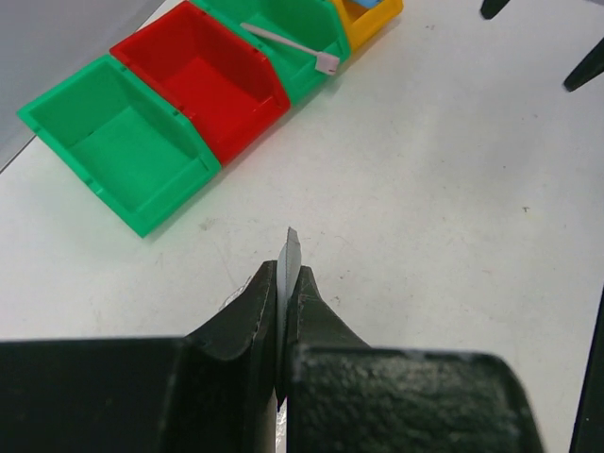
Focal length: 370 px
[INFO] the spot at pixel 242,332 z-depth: 8.1 centimeters
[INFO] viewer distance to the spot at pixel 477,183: 46.5 centimeters
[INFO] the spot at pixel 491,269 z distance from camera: 42.5 centimeters
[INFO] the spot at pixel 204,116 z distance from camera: 48.3 centimeters
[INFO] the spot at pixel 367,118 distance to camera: 49.6 centimeters
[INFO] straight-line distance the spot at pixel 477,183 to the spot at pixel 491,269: 11.2 centimeters
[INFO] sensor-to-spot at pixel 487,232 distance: 44.2 centimeters
